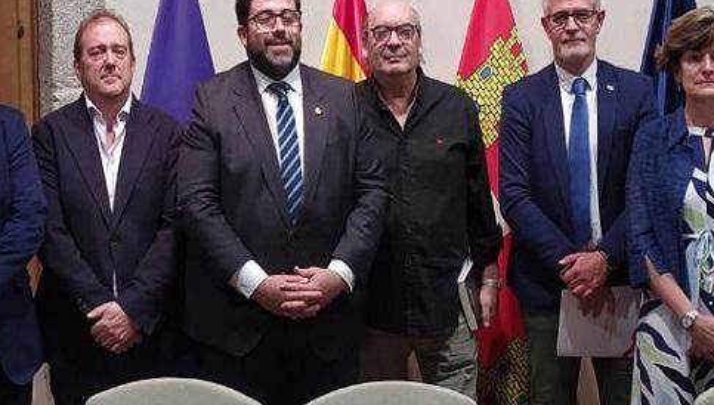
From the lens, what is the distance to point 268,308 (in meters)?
3.02

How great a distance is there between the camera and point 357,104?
327cm

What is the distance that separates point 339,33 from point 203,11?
513 mm

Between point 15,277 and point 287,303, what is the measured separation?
679mm

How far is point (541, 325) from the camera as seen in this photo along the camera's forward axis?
348cm

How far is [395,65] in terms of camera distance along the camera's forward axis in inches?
133

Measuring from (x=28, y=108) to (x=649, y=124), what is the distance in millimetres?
2212

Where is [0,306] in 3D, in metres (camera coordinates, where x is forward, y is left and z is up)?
(2.88, 0.88, -0.26)

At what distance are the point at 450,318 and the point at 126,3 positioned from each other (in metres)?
1.68

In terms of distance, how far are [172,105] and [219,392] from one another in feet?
5.23

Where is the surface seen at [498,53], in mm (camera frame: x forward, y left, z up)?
(4049, -475, 499)

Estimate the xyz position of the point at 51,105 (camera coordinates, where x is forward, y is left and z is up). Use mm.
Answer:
(4181, 1092, 346)

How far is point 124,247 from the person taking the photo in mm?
3095

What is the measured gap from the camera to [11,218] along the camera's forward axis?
2917mm

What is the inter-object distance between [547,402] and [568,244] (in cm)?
50

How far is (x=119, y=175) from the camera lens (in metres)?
3.12

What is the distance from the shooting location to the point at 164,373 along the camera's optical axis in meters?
3.18

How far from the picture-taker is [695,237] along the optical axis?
3.06 meters
